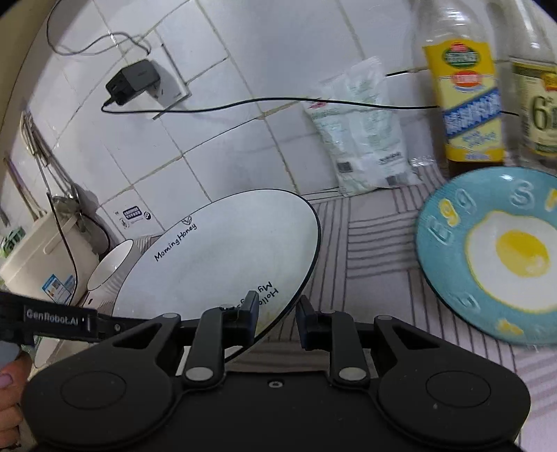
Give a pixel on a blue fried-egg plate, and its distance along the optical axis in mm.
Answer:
(487, 257), 160 mm

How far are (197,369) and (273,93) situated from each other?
31.7 centimetres

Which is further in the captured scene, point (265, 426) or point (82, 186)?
point (82, 186)

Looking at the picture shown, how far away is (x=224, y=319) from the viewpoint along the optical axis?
9.3 centimetres

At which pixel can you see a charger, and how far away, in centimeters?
(134, 82), 24.0 centimeters

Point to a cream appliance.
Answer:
(45, 257)

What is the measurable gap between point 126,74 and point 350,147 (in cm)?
28.2

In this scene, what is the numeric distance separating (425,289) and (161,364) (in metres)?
0.185

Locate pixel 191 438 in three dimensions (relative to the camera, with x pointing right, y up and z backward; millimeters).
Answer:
(-16, -38, -37)

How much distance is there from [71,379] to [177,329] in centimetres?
4.5

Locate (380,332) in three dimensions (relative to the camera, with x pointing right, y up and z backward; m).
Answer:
(0.035, -0.031, -0.078)

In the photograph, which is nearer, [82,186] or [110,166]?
[110,166]

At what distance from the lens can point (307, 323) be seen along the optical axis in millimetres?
97

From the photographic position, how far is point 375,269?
0.696ft

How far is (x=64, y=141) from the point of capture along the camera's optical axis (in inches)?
15.65

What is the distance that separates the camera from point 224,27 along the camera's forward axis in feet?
0.766

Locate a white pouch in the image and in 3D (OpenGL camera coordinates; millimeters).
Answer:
(366, 139), at (97, 108, -248)

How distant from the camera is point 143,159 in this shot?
398 millimetres

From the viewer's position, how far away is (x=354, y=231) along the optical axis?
259 millimetres

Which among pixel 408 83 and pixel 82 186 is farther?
pixel 82 186

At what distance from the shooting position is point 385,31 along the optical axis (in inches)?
7.86
